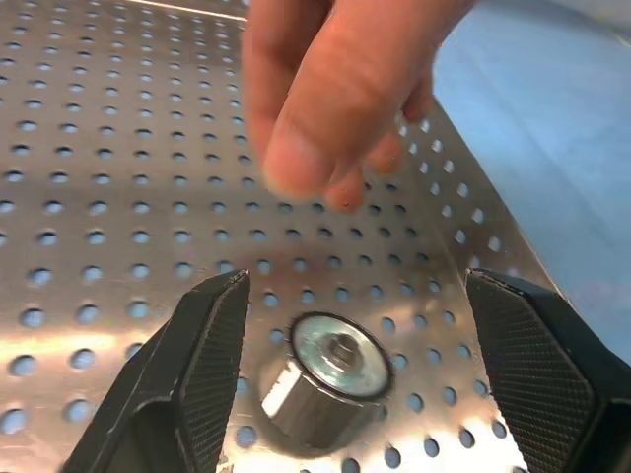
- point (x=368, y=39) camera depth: 8cm
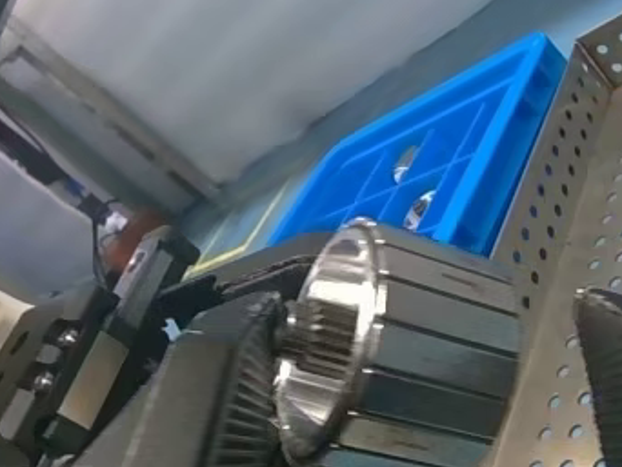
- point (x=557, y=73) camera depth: 44cm
